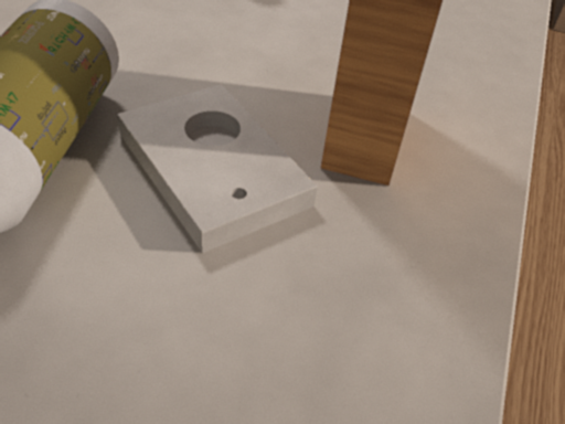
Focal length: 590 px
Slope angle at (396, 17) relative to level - 90°
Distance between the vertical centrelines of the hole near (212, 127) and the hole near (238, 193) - 6.3 centimeters
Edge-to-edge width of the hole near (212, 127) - 3.7 centimeters
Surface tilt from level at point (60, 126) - 78°
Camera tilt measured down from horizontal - 46°
